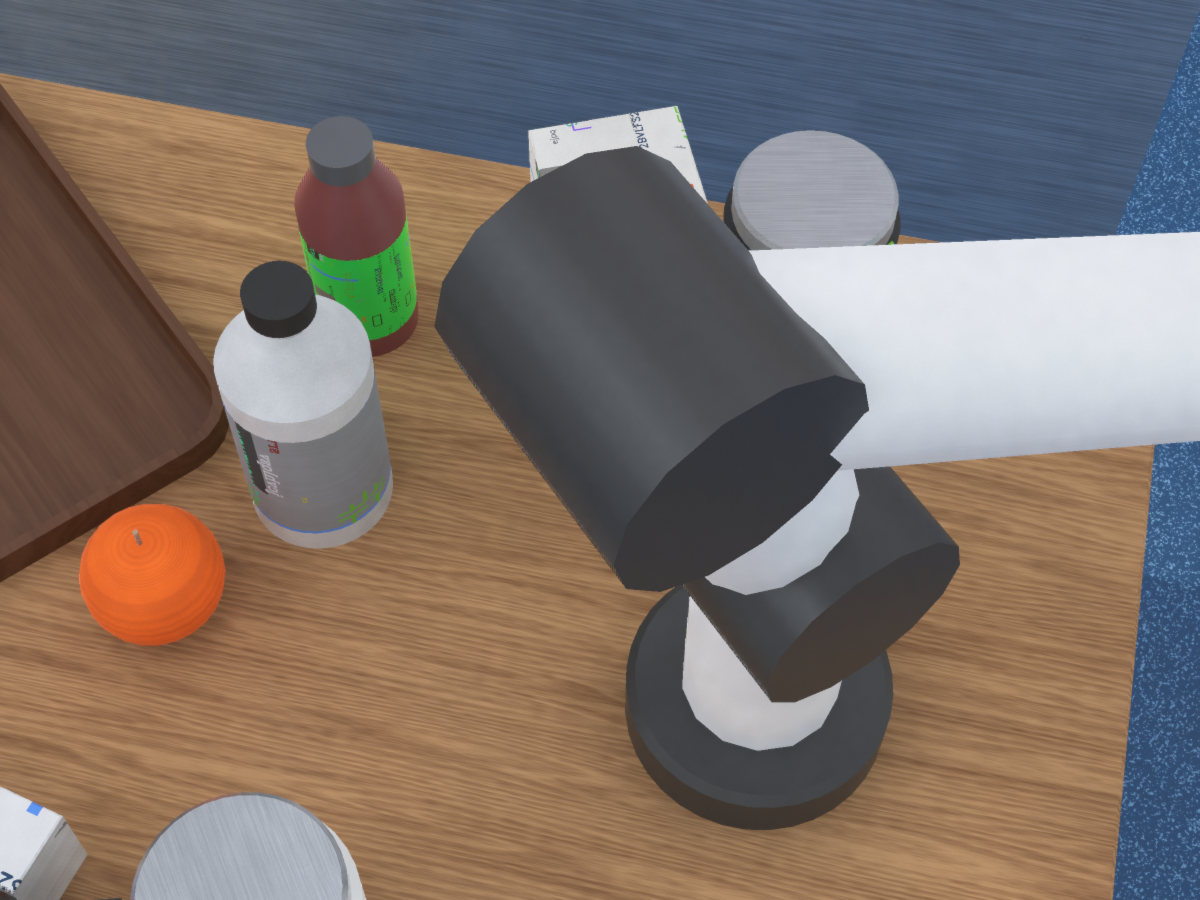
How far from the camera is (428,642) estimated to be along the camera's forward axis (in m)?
0.897

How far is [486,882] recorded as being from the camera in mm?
838

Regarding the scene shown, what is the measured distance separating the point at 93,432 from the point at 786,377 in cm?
52.0

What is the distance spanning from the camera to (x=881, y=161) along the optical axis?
904mm

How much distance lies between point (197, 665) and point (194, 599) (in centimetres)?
4.4

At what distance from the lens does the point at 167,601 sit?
2.801ft

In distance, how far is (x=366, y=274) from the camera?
36.20 inches

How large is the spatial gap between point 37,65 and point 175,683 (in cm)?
72.1

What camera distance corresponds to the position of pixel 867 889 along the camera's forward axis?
2.747 feet

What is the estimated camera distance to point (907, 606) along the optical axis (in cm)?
72.9

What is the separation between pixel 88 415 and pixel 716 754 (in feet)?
1.168

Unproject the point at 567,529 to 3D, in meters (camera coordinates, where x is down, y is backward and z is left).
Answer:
(0.038, -0.928, 0.015)

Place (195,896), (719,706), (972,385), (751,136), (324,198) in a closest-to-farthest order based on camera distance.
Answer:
(972,385) → (195,896) → (719,706) → (324,198) → (751,136)

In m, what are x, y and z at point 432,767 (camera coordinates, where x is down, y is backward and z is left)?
(0.141, -0.865, 0.074)

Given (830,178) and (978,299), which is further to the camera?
(830,178)

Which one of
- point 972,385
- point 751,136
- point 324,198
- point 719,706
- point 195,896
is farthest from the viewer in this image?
point 751,136

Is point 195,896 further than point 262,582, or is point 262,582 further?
point 262,582

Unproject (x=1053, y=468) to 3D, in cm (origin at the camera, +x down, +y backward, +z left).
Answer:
(0.9, -94.6, -21.9)

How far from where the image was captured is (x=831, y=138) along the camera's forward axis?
2.987ft

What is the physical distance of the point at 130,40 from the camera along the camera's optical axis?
139.9cm

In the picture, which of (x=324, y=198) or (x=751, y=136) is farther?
(x=751, y=136)

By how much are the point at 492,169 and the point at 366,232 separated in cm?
16.0

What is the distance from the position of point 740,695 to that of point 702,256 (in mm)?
290
